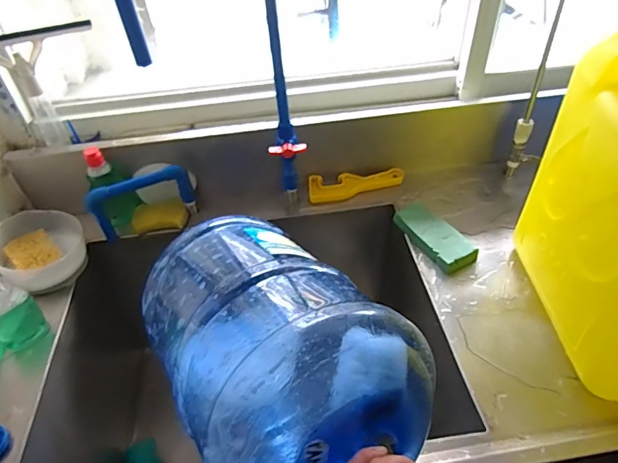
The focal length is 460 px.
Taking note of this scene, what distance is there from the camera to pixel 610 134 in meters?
0.508

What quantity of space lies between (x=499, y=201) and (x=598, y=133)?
1.218ft

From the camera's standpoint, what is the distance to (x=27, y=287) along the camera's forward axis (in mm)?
741

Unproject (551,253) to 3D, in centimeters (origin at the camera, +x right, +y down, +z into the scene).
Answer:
(33.9, 3.0, 63.3)

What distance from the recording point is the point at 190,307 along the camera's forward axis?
1.715 ft

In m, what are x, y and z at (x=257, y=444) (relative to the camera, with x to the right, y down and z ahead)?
(-0.043, 0.181, 0.388)

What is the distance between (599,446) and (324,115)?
65.5 cm

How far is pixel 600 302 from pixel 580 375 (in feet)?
0.397

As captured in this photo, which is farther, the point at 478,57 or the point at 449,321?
the point at 478,57

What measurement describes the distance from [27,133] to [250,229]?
21.22 inches

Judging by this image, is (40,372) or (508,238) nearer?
(40,372)

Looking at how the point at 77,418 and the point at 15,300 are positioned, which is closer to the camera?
the point at 15,300

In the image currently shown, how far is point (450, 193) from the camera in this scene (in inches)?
36.17

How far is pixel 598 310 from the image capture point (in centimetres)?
55.0

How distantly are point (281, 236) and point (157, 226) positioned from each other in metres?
0.347

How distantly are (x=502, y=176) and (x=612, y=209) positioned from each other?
0.442 metres

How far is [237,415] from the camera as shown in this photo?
1.268 feet

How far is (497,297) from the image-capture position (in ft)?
2.395

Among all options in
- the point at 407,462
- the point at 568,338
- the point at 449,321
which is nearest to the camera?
the point at 407,462

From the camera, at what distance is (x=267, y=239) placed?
1.979 feet

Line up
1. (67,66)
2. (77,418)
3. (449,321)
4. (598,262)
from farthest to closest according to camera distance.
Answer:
(67,66), (77,418), (449,321), (598,262)

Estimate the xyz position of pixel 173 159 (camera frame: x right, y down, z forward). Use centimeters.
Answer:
(-25.8, -13.8, 87.5)

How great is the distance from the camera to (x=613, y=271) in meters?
0.516
